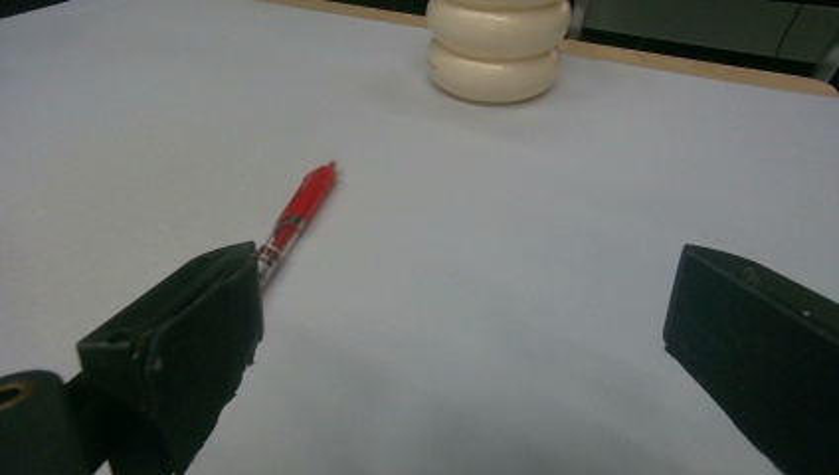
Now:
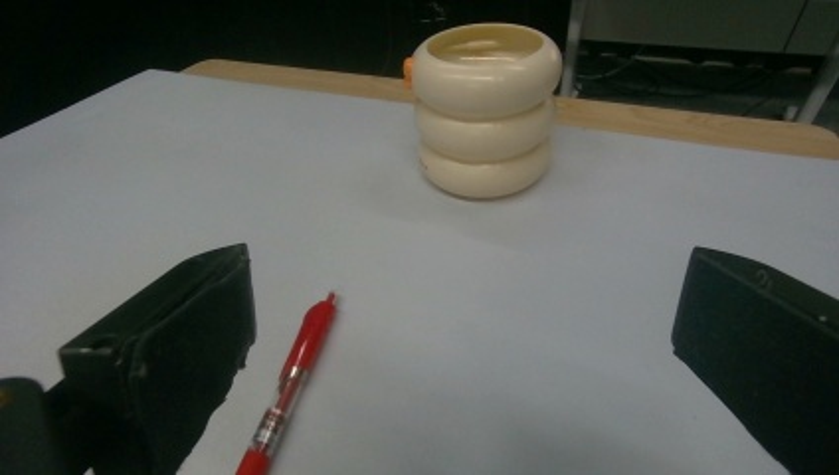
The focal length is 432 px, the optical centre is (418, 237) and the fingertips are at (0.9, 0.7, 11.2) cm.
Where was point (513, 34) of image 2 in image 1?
out of view
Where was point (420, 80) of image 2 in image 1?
out of view
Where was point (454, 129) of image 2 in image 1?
[466, 20]
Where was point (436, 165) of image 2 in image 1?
[445, 64]
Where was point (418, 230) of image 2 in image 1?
[422, 124]
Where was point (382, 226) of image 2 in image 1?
[386, 118]
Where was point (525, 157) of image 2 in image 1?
[535, 61]
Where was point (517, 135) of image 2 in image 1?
[529, 34]
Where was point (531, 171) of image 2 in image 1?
[540, 78]
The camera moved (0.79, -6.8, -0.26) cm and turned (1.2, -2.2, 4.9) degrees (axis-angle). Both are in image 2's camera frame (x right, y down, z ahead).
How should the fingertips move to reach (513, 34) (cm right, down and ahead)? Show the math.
In image 1: out of view, so can't triangulate
Depth by eye ≈ 31.4 cm
Right of the camera = (x − centre x) × depth / focal length = (513 − 418) × 31.4 / 432 = 6.9 cm
Down from the camera = (y − centre y) × depth / focal length = (34 − 237) × 31.4 / 432 = -14.8 cm
Offset = (right, down, depth) − fingertips = (6.9, -14.8, 31.4) − (0.9, 0.7, 11.2) = (6.0, -15.5, 20.2) cm
Between the fingers? no
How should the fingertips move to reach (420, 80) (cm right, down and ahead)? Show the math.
In image 1: out of view, so can't triangulate
Depth by eye ≈ 28.1 cm
Right of the camera = (x − centre x) × depth / focal length = (420 − 418) × 28.1 / 432 = 0.1 cm
Down from the camera = (y − centre y) × depth / focal length = (80 − 237) × 28.1 / 432 = -10.2 cm
Offset = (right, down, depth) − fingertips = (0.1, -10.2, 28.1) − (0.9, 0.7, 11.2) = (-0.8, -10.9, 16.9) cm
Between the fingers? no
